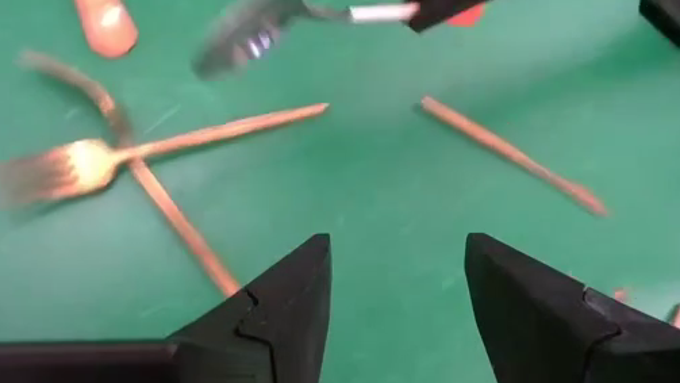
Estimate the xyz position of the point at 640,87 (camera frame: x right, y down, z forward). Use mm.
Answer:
(355, -123, 495)

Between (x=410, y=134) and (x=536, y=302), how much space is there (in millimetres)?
272

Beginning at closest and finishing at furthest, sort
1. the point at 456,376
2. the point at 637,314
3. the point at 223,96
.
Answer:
1. the point at 637,314
2. the point at 223,96
3. the point at 456,376

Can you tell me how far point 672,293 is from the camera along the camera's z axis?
429 mm

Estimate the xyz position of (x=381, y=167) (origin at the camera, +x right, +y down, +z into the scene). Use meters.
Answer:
(0.031, -0.018, 0.318)

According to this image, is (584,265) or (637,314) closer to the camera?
(637,314)

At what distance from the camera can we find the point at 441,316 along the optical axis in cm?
31.1

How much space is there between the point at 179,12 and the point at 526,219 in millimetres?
309

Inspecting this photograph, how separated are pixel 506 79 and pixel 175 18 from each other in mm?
286

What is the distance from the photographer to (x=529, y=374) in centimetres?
7.6

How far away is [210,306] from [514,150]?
28.1cm

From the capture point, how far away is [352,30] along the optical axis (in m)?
0.335

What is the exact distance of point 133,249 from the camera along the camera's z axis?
240 mm

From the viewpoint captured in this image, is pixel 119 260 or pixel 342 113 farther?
pixel 342 113

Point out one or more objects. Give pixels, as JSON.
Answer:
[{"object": "red-handled spoon", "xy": [277, 27]}]

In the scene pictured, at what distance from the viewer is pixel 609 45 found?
48.8cm

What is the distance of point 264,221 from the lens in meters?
0.273

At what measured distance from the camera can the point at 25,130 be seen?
0.231 meters
